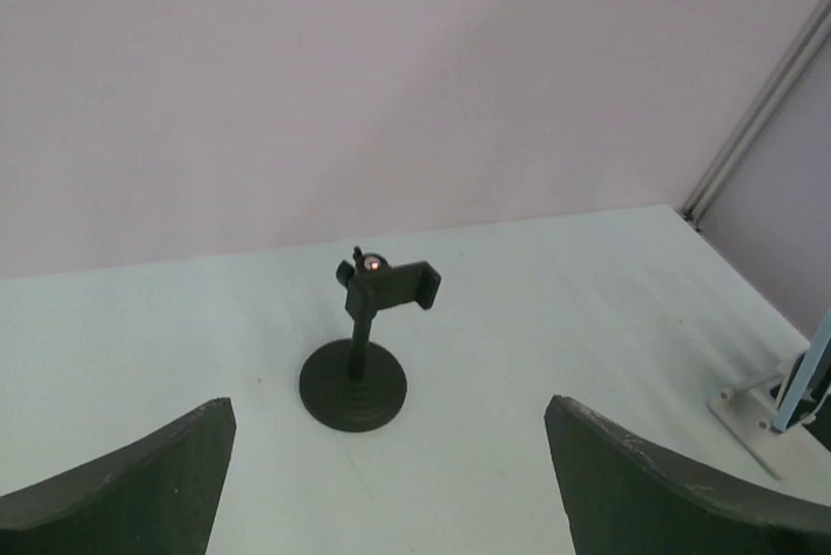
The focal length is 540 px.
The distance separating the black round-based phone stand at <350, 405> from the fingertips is 395 mm.
